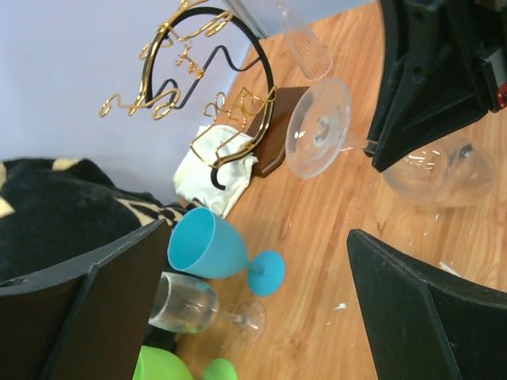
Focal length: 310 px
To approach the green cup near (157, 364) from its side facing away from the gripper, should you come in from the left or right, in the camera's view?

left

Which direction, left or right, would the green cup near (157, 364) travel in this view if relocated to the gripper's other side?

right

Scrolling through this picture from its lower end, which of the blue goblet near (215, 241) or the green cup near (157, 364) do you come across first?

the green cup

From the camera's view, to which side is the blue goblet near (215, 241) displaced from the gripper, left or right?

left

